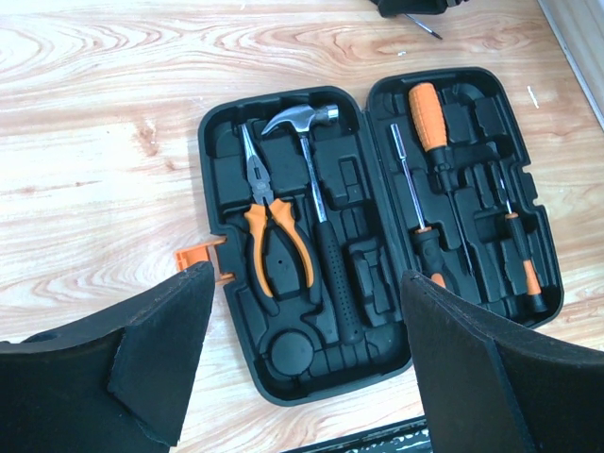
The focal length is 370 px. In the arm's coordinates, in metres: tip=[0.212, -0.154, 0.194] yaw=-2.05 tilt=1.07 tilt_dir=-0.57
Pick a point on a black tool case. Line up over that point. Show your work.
Black tool case: at (300, 363)
Going straight down, the gripper lands at: (272, 287)
Offset right in the image ≈ 0.026 m
Offset up in the image ≈ -0.062 m
Image right, in the arm's axes = (cos(yaw), sin(yaw)) = (cos(-2.05), sin(-2.05)) = (-0.461, -0.887)
Image up, in the arm's axes = (-sin(yaw), cos(yaw)) = (0.887, -0.461)
Move = offset right × image right + offset up × image up = 0.026 × (-0.461, -0.887) + (-0.062) × (0.887, -0.461) = (-0.067, 0.006) m
Goal = tip + move = (0.212, -0.154) + (-0.067, 0.006) = (0.145, -0.148) m
Length of the move = √((-0.067)² + 0.006²) = 0.067 m
Lined up already (within 0.02 m)? 0.067 ≥ 0.02, so no
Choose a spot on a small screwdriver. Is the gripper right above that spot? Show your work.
Small screwdriver: at (512, 221)
Going straight down, the gripper lands at: (272, 287)
Offset right in the image ≈ 0.223 m
Offset up in the image ≈ 0.068 m
Image right, in the arm's axes = (cos(yaw), sin(yaw)) = (cos(-2.05), sin(-2.05)) = (-0.461, -0.887)
Image up, in the arm's axes = (-sin(yaw), cos(yaw)) = (0.887, -0.461)
Move = offset right × image right + offset up × image up = 0.223 × (-0.461, -0.887) + 0.068 × (0.887, -0.461) = (-0.042, -0.229) m
Goal = tip + move = (0.212, -0.154) + (-0.042, -0.229) = (0.170, -0.383) m
Length of the move = √((-0.042)² + (-0.229)²) = 0.233 m
Lined up (within 0.02 m)? 0.233 ≥ 0.02, so no
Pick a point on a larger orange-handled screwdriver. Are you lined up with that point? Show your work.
Larger orange-handled screwdriver: at (427, 110)
Going straight down, the gripper lands at: (272, 287)
Offset right in the image ≈ 0.134 m
Offset up in the image ≈ 0.165 m
Image right, in the arm's axes = (cos(yaw), sin(yaw)) = (cos(-2.05), sin(-2.05)) = (-0.461, -0.887)
Image up, in the arm's axes = (-sin(yaw), cos(yaw)) = (0.887, -0.461)
Move = offset right × image right + offset up × image up = 0.134 × (-0.461, -0.887) + 0.165 × (0.887, -0.461) = (0.085, -0.195) m
Goal = tip + move = (0.212, -0.154) + (0.085, -0.195) = (0.297, -0.349) m
Length of the move = √(0.085² + (-0.195)²) = 0.213 m
Lined up (within 0.02 m)? 0.213 ≥ 0.02, so no
